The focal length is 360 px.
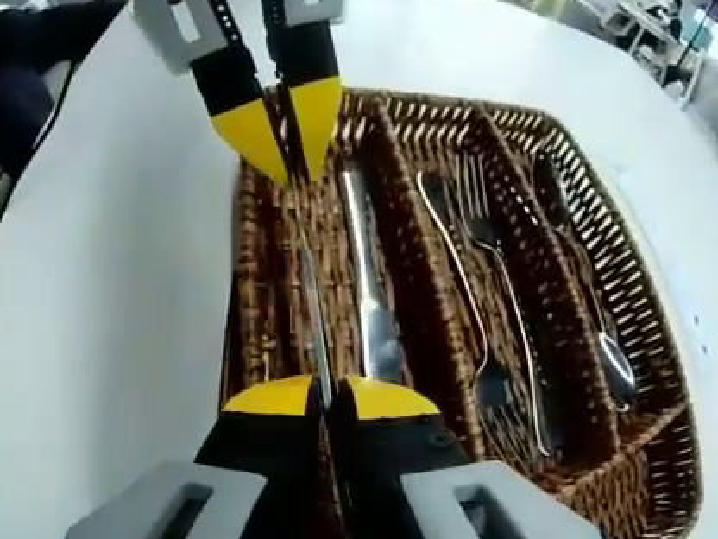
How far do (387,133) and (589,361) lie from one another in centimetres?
17.3

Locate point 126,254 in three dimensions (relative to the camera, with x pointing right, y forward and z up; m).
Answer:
(-0.136, 0.185, 0.005)

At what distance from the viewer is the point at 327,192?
0.23 m

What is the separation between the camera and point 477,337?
197 mm

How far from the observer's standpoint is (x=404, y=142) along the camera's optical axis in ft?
0.84

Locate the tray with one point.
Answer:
[649, 406]

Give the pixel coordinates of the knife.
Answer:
(308,289)

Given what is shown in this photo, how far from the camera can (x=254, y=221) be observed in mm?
156

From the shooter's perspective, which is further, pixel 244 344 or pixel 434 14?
pixel 434 14

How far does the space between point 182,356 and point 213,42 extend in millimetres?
146

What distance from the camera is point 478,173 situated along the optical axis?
0.821ft

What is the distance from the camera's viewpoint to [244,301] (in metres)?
0.14

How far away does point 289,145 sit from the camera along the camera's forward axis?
14.1 cm

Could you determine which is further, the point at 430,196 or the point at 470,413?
the point at 430,196

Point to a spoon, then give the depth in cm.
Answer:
(618, 370), 17.5 cm

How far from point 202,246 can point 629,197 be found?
41.4cm

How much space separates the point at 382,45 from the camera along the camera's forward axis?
1.163 feet

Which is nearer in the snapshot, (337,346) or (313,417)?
(313,417)

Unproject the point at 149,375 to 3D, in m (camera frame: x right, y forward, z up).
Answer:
(-0.103, 0.158, -0.057)

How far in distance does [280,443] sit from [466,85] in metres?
0.38
